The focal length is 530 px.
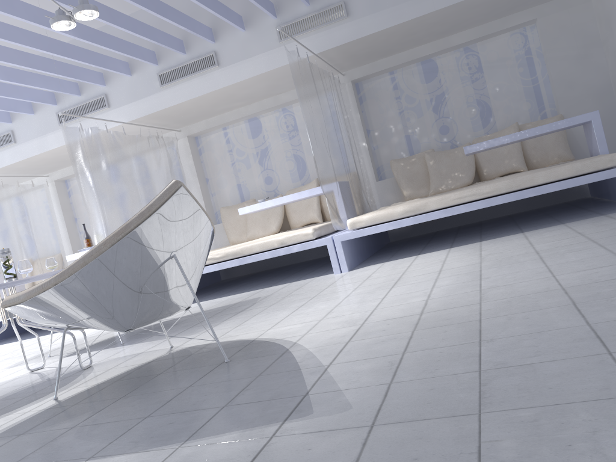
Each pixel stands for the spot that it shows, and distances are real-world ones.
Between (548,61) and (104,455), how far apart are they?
550 cm

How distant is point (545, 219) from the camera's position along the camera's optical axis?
14.1ft

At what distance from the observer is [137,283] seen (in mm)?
2110

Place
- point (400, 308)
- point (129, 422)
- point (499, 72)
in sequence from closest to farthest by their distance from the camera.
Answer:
point (129, 422)
point (400, 308)
point (499, 72)

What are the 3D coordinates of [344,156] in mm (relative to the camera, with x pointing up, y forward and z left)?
(735, 5277, -366)

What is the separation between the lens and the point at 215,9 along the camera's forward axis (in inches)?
187

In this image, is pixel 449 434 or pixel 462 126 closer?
pixel 449 434

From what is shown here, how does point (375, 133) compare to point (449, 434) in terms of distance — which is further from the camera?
point (375, 133)

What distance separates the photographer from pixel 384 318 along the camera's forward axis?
2189mm

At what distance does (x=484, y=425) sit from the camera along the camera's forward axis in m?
1.03

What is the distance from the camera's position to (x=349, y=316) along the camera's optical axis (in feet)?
7.91

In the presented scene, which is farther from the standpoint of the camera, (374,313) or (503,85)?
(503,85)

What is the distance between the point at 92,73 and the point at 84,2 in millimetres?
2173

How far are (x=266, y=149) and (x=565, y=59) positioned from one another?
343cm

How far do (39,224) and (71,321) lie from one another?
5.70m

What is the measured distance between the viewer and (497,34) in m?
5.66

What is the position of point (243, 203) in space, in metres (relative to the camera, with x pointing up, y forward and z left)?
(0.35, 6.60, 0.79)

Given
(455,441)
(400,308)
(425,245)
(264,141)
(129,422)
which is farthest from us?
(264,141)

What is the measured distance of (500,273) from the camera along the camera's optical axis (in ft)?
8.28

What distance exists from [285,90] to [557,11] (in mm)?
2955

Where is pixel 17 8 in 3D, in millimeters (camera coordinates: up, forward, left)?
(1658, 3968, 2159)

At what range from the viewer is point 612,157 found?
140 inches

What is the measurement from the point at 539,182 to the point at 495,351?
8.51 feet
